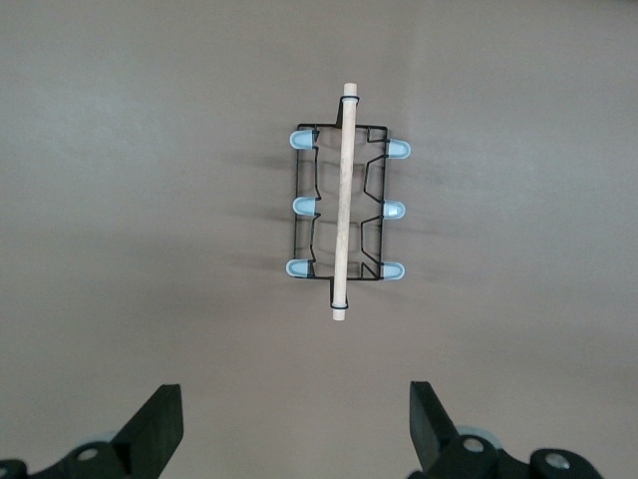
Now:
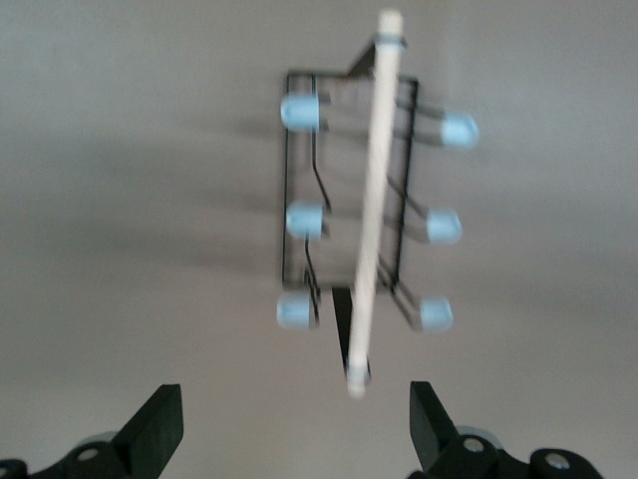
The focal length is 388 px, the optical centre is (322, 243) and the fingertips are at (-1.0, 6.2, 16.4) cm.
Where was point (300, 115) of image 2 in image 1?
[302, 143]
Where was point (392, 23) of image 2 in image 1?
[354, 87]
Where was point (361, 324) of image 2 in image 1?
[339, 269]
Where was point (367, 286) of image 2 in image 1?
[345, 245]
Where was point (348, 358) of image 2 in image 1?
[333, 300]
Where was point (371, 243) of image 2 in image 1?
[346, 216]
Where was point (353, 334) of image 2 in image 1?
[335, 280]
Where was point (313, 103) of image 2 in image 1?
[309, 134]
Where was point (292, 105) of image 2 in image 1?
[297, 137]
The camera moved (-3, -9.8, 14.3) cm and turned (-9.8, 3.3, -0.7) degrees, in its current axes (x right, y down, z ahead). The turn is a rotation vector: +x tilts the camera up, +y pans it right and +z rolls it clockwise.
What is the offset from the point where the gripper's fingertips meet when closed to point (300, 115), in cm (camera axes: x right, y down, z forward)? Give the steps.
In image 1: (302, 143)
Lens distortion: small
With the camera's turn undone = (302, 143) rotated by (9.8, -3.3, 0.7) degrees = (279, 67)
Parallax in y = 67 − 115 = -48 px
Pixels from centre = 67 − 243 = -176 px
Depth = (focal length × move down − pixels from centre × move ahead) / parallax = (388 × (-9.8) − (-176) × 14.3) / (-48) = (-3802.4 − (-2516.8)) / (-48) = -1285.6 / (-48) = 26.8 cm
Right of the camera = (x − centre x) × depth / focal length = (300 − 322) × 26.8 / 388 = -1.5 cm
Down from the camera = (y − centre y) × depth / focal length = (115 − 243) × 26.8 / 388 = -8.8 cm
From the fingertips = (right, down, depth) − fingertips = (-1.5, -8.8, 26.8) − (-1.0, 6.2, 16.4) = (-0.5, -15.0, 10.4) cm
Would the fingertips close on that exact spot? no
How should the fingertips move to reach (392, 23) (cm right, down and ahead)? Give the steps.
In image 1: (354, 87)
Lens distortion: small
With the camera's turn undone = (354, 87) rotated by (9.8, -3.3, 0.7) degrees = (336, 4)
Parallax in x = 336 − 392 = -56 px
Pixels from centre = 336 − 322 = 14 px
Depth = (focal length × move right − pixels from centre × move ahead) / parallax = (388 × (-3) − 14 × 14.3) / (-56) = (-1164 − 200.2) / (-56) = -1364.2 / (-56) = 24.4 cm
Right of the camera ≈ 4.4 cm
Down from the camera ≈ -14.1 cm
From the fingertips = (right, down, depth) − fingertips = (4.4, -14.1, 24.4) − (-1.0, 6.2, 16.4) = (5.4, -20.3, 8.0) cm
Would the fingertips close on that exact spot? no
